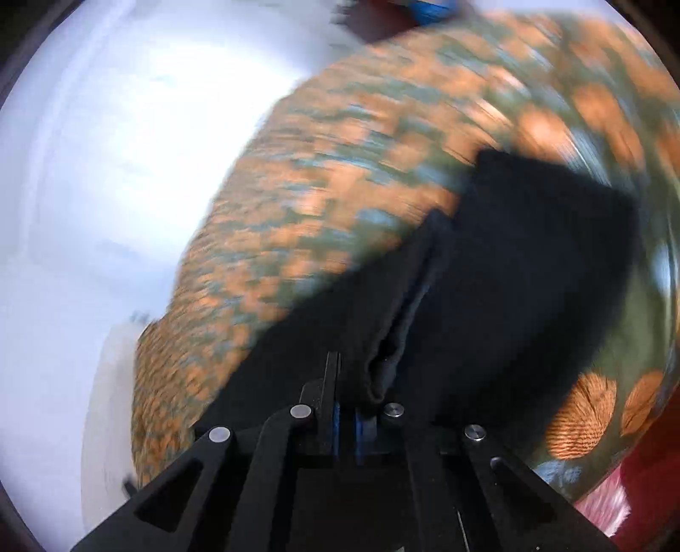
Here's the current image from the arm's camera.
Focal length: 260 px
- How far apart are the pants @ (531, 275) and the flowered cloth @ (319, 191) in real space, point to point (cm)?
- 29.4 cm.
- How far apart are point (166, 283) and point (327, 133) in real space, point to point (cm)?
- 238.9 cm.
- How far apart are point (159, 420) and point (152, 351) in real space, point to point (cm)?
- 52.7 cm.
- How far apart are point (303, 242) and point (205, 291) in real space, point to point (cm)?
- 58.1 cm.
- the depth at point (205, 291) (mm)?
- 755 mm.
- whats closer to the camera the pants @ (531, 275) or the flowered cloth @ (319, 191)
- The pants.
